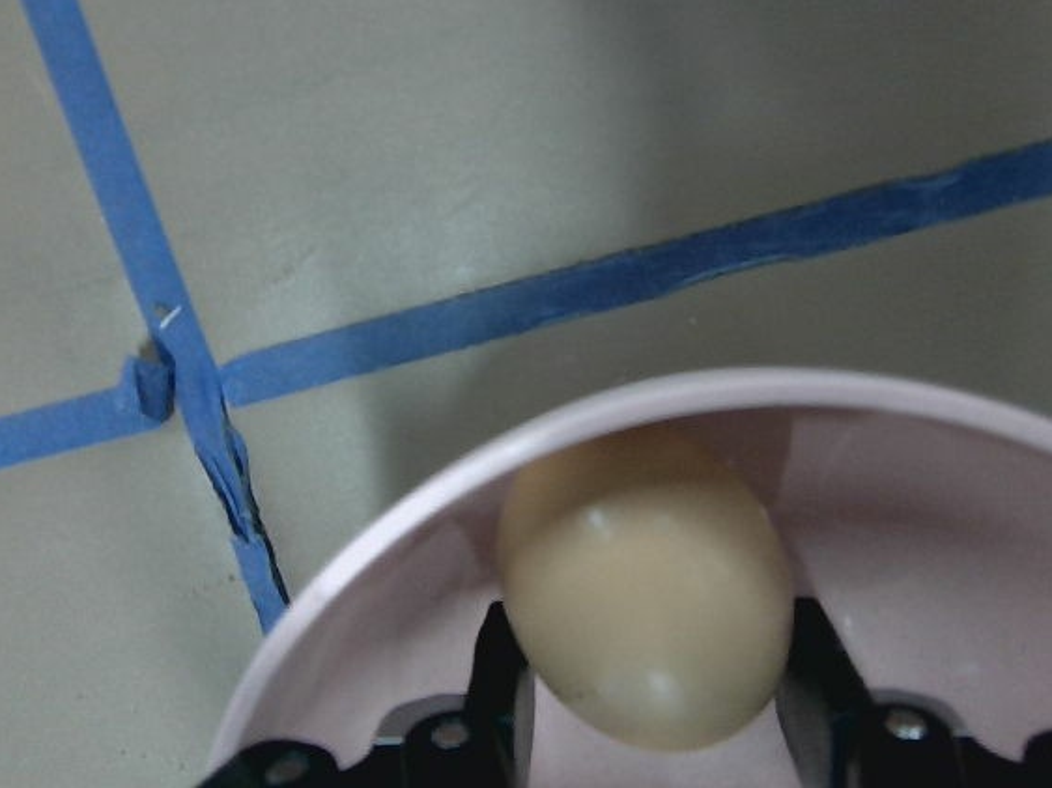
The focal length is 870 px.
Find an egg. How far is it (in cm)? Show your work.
Pixel: (643, 564)
Edges: (588, 443), (711, 742)
Span in the image = √((711 − 588)² + (742 − 443)²) = 323 px
Physical span ≈ 4.9 cm
Depth = focal length × physical span / span in the image = 870 × 4.9 / 323 = 13.2 cm
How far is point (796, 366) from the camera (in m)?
0.167
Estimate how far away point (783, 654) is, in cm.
13.5
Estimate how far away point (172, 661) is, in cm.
18.1
